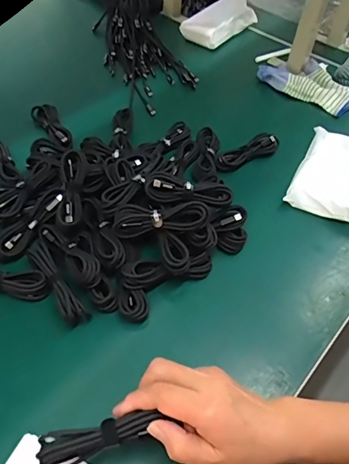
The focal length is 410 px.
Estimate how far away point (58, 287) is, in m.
0.446
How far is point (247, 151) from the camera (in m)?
0.618
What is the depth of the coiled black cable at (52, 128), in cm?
63.4
